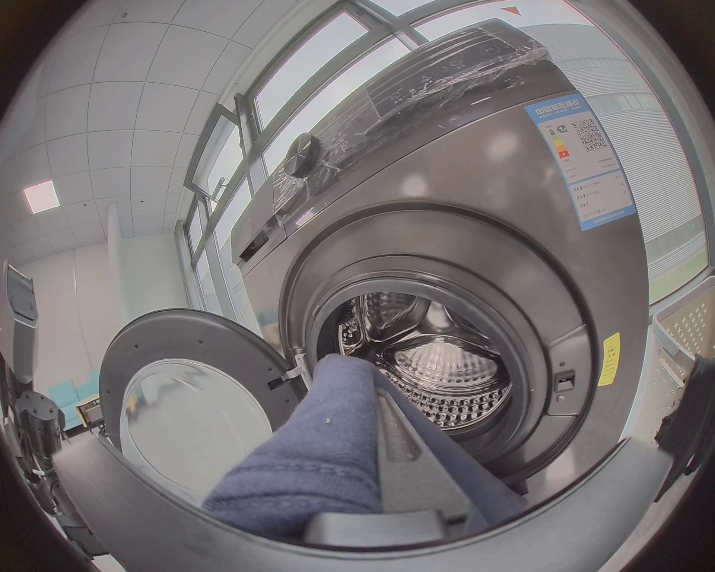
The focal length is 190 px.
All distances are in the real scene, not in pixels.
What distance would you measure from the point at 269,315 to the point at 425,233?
316 mm

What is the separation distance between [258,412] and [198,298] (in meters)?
3.795

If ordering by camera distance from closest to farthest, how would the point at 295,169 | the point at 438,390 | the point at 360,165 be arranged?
1. the point at 360,165
2. the point at 295,169
3. the point at 438,390

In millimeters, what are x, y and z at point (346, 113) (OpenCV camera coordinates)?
(-13, -194, 173)

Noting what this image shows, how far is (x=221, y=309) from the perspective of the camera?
212.7 cm

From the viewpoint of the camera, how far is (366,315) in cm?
61.4

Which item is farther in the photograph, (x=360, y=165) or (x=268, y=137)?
(x=268, y=137)

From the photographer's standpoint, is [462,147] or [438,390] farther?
[438,390]

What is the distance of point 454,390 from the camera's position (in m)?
0.450

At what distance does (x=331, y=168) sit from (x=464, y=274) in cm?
17.6

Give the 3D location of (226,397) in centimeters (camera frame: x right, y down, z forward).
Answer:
(-21.4, 18.3, 25.1)

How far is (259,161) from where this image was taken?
139.1cm

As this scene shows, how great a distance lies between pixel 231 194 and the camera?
1.738 metres

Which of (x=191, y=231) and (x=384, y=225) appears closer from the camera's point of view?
(x=384, y=225)

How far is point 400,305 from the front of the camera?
0.519m

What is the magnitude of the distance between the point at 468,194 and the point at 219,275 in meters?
2.763

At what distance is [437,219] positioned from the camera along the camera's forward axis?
0.522 ft

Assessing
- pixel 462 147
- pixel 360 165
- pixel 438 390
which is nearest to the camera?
pixel 462 147

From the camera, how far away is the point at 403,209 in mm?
172

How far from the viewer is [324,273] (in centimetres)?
25.4

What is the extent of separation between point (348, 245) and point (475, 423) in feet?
1.111

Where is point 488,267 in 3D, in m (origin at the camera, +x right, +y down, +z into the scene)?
(0.112, -0.016, 0.147)

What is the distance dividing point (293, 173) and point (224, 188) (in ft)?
7.644
